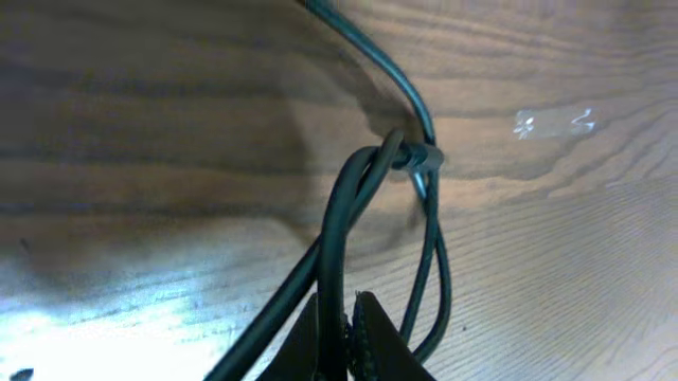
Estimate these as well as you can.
Question: Tell me the distance from the viewpoint to the spot at pixel column 173, row 366. [inches] No need to be exact. Just the number.
Answer: 4

Question: What's the z-distance of the spot at pixel column 391, row 341 from the camera? [inches] No need to be exact. Just the number.
Answer: 3

Question: Is the spot at pixel column 184, row 257 nearer the camera than the spot at pixel column 375, row 339, or is it the reverse?
Answer: spot at pixel column 375, row 339

